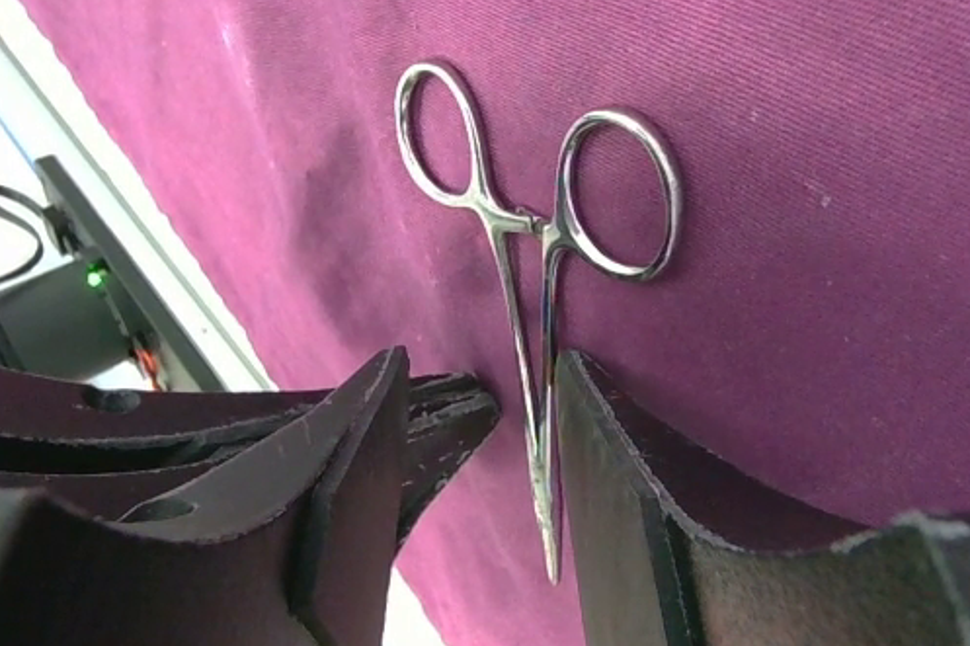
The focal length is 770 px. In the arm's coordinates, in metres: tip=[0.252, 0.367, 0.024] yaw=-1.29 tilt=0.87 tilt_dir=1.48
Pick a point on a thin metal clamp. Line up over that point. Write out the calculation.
Thin metal clamp: at (522, 215)
Spot straight below the gripper: (520, 344)
Error right in the picture ≈ -0.001 m
Error up in the picture ≈ 0.029 m
Picture right, in the arm's axes = (cos(yaw), sin(yaw)) = (cos(-1.29), sin(-1.29)) = (0.277, -0.961)
Picture up, in the arm's axes = (-sin(yaw), cos(yaw)) = (0.961, 0.277)
Move = error right · picture right + error up · picture up = -0.001 · (0.277, -0.961) + 0.029 · (0.961, 0.277) = (0.028, 0.009) m
Goal = tip + move = (0.252, 0.367) + (0.028, 0.009) = (0.280, 0.376) m
Length of the move = √(0.028² + 0.009²) = 0.029 m
Lined up already (within 0.02 m)? 0.029 ≥ 0.02, so no
